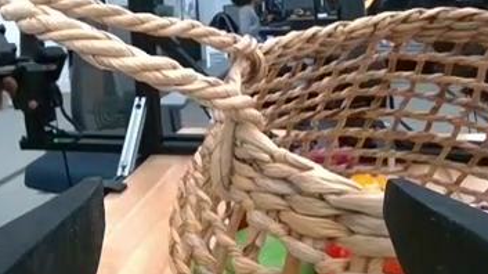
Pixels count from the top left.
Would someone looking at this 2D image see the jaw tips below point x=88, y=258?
no
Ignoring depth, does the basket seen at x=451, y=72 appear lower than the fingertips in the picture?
no
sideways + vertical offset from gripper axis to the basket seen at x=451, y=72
right: 7.5 inches / down: 1.6 inches
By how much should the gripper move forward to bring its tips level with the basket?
10.6 inches
